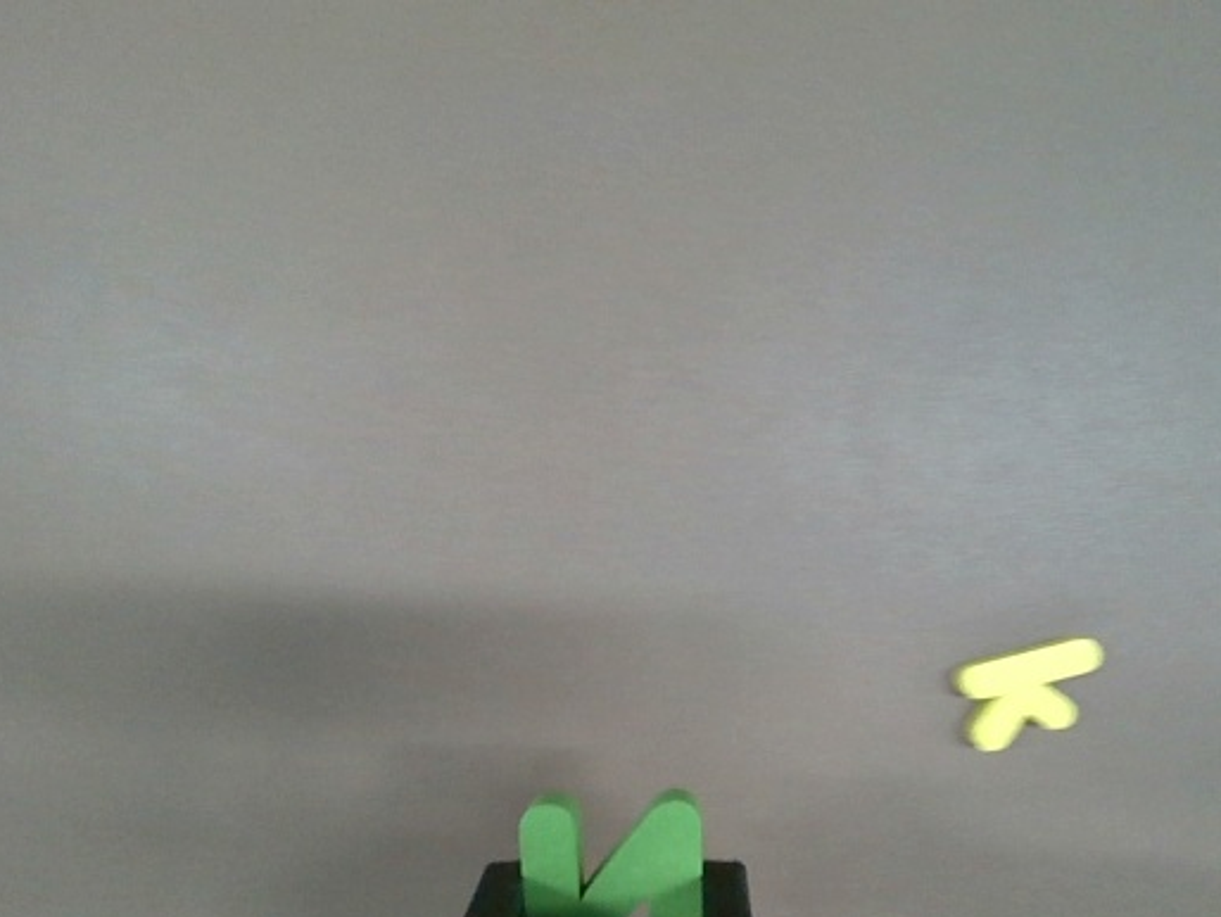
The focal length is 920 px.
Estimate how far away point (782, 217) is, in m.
0.232
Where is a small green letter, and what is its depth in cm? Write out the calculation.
Location: (652, 868)
Endpoints: (523, 893), (699, 886)
Size in pixels = √((699 − 523)² + (893 − 886)²) = 176 px
True size ≈ 2.8 cm
Distance = focal length × true size / size in pixels = 920 × 2.8 / 176 = 14.6 cm
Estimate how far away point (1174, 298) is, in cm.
23.1
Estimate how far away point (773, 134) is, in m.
0.232
